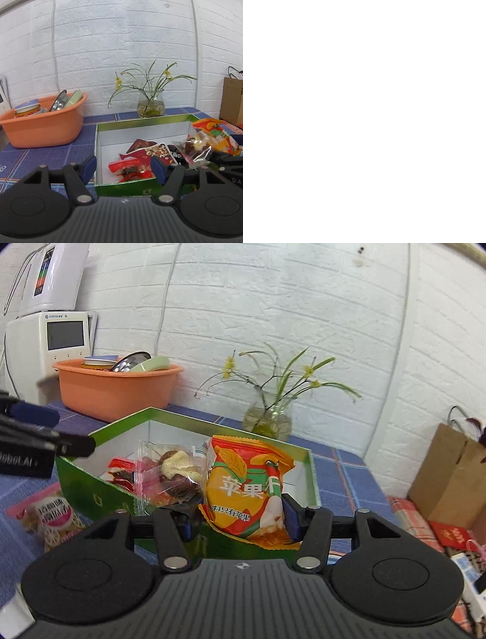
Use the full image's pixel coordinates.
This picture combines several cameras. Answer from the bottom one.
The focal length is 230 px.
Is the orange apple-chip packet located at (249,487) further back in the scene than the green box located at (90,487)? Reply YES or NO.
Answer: NO
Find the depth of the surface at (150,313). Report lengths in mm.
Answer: 570 mm
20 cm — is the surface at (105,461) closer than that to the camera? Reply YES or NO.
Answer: NO
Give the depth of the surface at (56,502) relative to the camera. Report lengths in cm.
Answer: 15.9 cm
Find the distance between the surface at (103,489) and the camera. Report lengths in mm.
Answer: 173 mm
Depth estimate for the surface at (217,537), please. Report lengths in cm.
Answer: 16.1 cm
